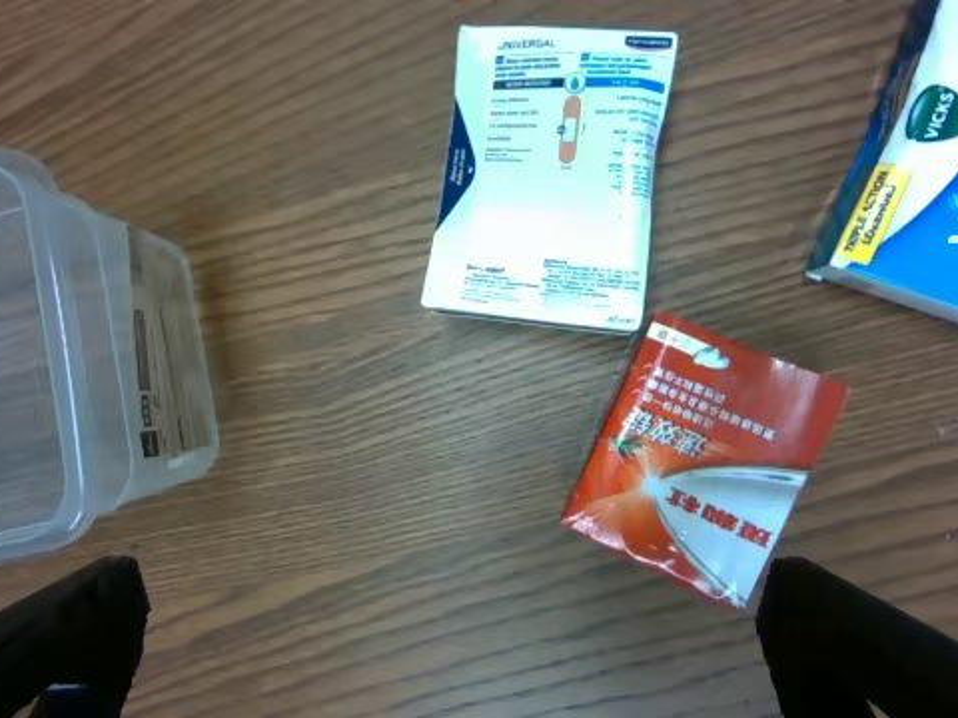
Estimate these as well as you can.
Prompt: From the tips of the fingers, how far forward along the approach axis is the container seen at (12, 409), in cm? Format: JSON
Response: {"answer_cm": 21.3}

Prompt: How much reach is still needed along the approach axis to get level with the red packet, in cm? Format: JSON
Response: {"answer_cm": 12.8}

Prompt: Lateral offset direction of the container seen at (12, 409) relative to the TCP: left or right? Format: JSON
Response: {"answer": "left"}

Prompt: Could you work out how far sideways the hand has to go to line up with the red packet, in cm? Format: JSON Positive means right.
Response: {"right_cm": 9.8}

